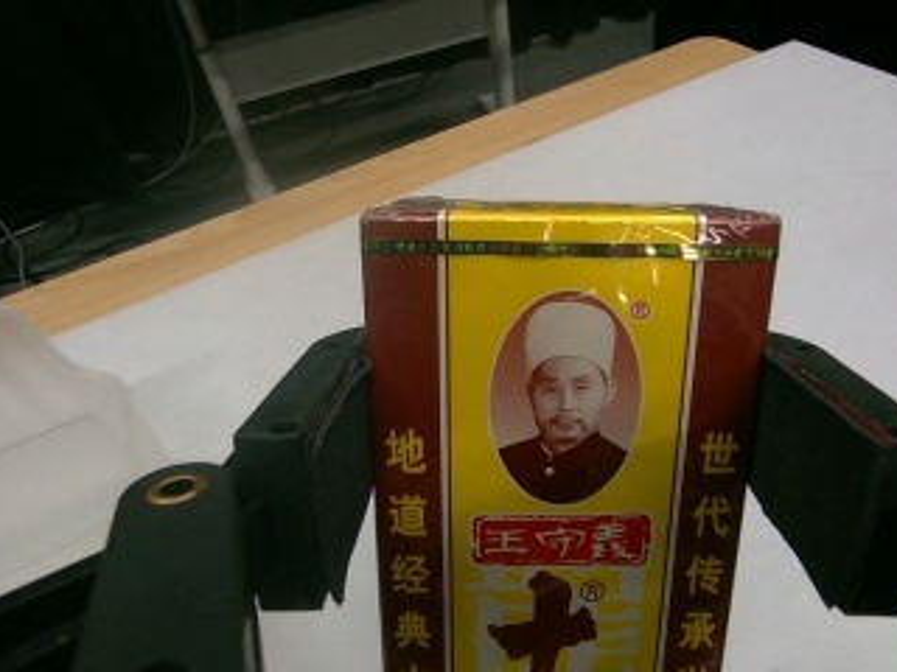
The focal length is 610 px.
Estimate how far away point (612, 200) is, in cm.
37.2
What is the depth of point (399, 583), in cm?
9.2
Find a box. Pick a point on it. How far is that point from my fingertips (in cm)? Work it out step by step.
Where the fingertips would meet: pixel (551, 376), depth ≈ 11.4 cm
Box: pixel (567, 315), depth ≈ 8.3 cm
Ahead = object depth - fingertip depth = 8.3 - 11.4 = -3.1 cm
Right of the fingertips ≈ 0.0 cm
Down from the fingertips ≈ -1.0 cm
Distance = sqrt(ahead^2 + right^2 + down^2) = sqrt((-3.1)^2 + 0.0^2 + (-1.0)^2) = 3.3 cm
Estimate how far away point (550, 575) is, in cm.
9.1
